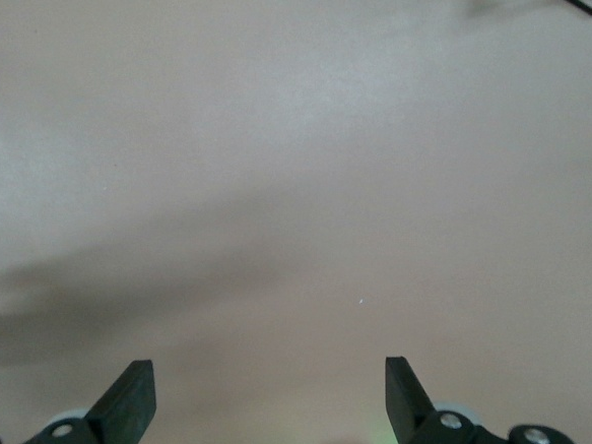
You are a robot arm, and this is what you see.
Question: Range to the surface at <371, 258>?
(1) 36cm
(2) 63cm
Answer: (2)

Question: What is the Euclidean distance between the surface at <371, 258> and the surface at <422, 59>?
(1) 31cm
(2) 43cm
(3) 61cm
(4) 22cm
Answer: (1)

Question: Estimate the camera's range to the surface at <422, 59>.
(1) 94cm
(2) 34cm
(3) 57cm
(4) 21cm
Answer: (3)

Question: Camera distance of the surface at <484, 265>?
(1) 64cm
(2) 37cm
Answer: (1)

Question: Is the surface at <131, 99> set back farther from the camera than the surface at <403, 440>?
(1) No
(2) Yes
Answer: (2)

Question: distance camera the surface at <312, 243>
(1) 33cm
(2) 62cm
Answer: (2)

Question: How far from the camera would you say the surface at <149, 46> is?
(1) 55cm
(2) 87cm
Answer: (1)

